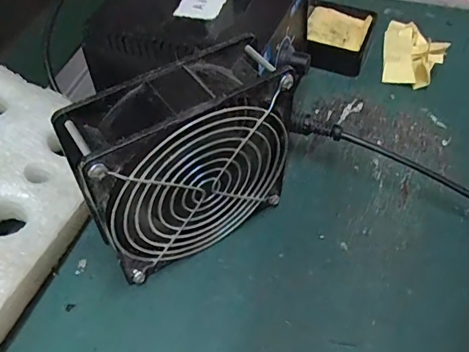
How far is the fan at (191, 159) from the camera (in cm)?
26.8
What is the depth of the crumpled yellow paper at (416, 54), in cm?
41.4
